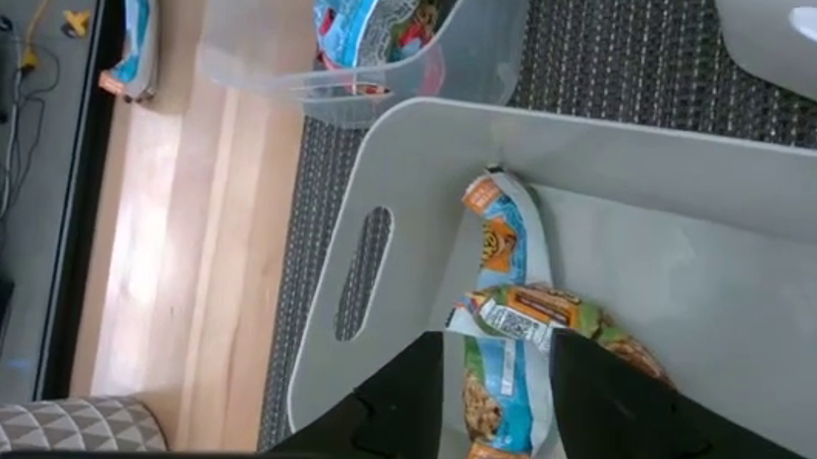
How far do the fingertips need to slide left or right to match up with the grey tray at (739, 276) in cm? Roughly 11.0 centimetres right for the grey tray at (739, 276).
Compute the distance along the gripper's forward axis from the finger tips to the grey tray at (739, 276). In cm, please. About 8.7 centimetres along the axis.
